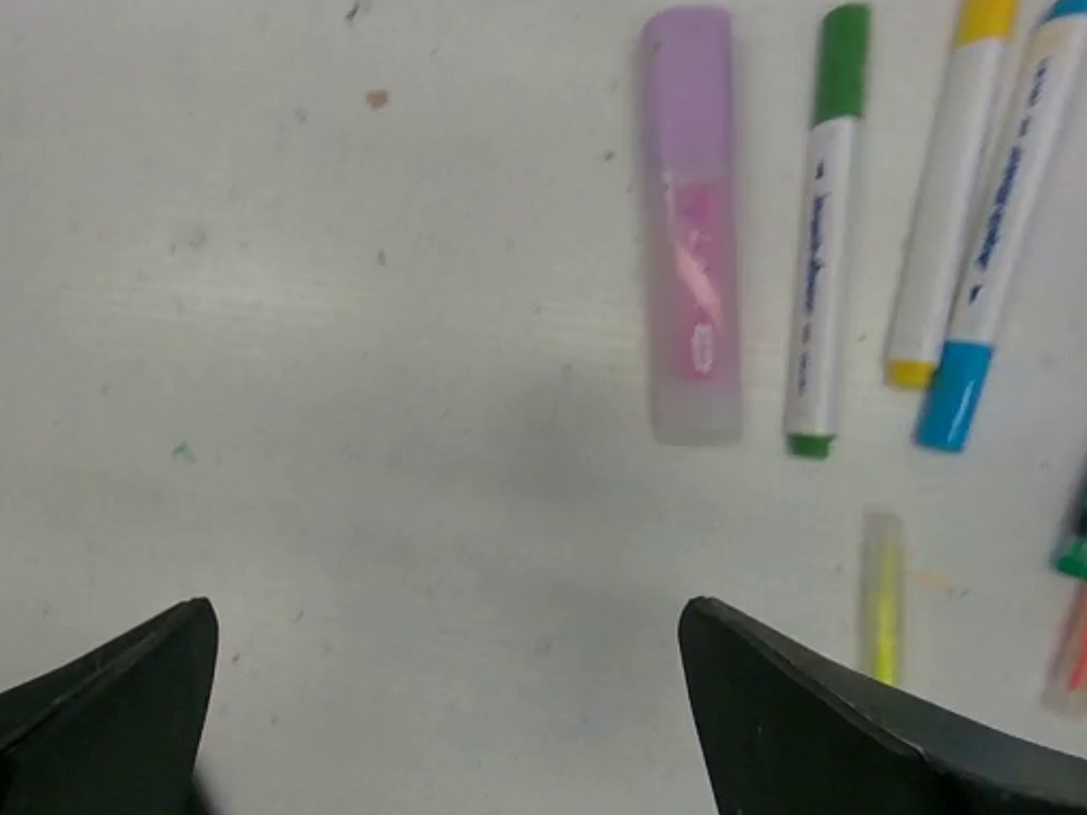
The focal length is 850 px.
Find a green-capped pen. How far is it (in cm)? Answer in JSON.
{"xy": [824, 228], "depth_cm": 23.3}
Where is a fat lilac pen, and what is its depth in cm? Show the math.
Pixel: (691, 228)
Edge pixels: (684, 7), (695, 444)
Span in pixels = √((695 − 684)² + (444 − 7)²) = 437 px
Real span ≈ 12.2 cm
Distance = focal length × real span ÷ span in pixels = 850 × 12.2 ÷ 437 = 23.7 cm
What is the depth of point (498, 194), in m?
0.248
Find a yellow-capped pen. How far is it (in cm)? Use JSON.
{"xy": [944, 164], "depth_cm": 22.7}
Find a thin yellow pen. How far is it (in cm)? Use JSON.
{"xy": [882, 593], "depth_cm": 24.2}
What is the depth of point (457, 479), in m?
0.258
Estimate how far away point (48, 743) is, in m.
0.086
